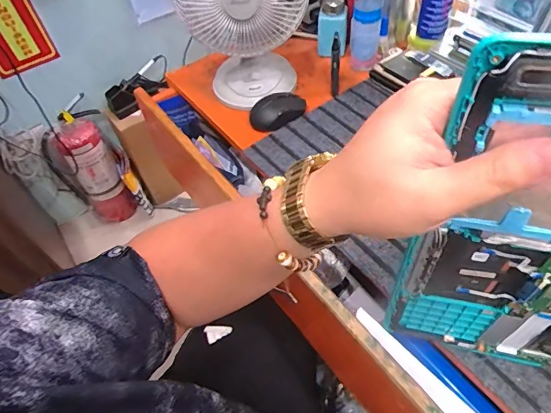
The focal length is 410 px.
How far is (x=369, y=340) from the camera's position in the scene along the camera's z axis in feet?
1.51

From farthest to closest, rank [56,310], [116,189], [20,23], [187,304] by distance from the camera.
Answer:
[116,189]
[20,23]
[187,304]
[56,310]

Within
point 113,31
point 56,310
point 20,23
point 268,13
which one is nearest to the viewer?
point 56,310

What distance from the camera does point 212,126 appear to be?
827 millimetres

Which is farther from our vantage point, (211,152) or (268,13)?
(211,152)

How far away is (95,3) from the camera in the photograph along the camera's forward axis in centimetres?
129.3

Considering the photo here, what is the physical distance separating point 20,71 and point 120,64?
302 mm

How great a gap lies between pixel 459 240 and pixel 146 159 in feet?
4.38

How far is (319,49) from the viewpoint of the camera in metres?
0.79

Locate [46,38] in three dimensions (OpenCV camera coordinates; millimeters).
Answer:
(-714, -524, 1271)

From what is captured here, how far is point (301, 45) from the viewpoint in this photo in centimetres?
84.5

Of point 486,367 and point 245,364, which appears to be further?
point 245,364

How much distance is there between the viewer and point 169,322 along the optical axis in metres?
0.37

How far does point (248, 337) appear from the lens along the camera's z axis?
66.6cm

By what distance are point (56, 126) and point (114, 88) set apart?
22.9 centimetres

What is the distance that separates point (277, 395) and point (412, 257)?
0.47 metres

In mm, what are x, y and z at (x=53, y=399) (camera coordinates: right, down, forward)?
(-135, 117, 248)

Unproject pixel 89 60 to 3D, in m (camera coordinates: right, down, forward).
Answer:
(-0.604, -0.476, 1.325)

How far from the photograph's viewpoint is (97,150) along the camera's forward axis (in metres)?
1.40

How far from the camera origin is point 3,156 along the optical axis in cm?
132.5

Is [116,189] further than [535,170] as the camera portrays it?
Yes

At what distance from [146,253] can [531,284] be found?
1.034 ft

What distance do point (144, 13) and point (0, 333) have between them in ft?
4.35
